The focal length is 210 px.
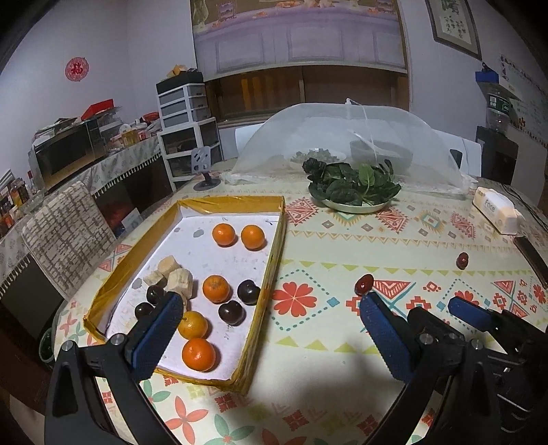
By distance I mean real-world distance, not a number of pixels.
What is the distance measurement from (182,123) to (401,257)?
1578 mm

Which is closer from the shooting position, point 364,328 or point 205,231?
point 364,328

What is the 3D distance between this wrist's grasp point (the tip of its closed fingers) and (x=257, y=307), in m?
0.072

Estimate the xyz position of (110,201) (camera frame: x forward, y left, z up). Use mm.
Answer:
(1275, 1265, 242)

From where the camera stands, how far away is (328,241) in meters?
0.326

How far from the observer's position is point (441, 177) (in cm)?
40.9

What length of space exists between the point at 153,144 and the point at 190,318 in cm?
162.2

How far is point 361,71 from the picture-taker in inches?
42.56

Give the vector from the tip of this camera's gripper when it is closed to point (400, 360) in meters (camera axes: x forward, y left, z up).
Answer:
(-0.071, -0.051, -0.016)

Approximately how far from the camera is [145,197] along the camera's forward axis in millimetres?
1619

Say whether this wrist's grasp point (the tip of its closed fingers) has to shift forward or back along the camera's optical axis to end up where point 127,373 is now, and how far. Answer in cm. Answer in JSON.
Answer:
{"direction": "back", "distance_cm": 8.6}

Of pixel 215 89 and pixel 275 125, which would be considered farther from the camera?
pixel 215 89

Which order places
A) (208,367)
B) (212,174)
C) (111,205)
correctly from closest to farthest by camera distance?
(208,367) → (212,174) → (111,205)

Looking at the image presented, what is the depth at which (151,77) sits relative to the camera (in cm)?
129.2

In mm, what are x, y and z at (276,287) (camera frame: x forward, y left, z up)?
(265, -6, -71)

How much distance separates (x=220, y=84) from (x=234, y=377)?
6.272 ft

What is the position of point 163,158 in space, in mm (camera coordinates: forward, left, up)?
(1461, 870, 594)

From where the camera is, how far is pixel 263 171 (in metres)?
0.569

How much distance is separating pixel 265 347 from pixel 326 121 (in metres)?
0.598

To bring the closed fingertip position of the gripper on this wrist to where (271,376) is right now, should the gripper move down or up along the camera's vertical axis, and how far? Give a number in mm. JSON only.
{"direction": "down", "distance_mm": 106}

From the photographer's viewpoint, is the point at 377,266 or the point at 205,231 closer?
the point at 377,266

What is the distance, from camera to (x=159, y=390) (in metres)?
0.151

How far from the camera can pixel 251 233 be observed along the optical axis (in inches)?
12.18

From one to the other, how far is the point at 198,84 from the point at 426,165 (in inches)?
61.36

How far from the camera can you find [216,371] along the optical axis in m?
0.173

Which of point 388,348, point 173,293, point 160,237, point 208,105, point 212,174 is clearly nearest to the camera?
point 388,348
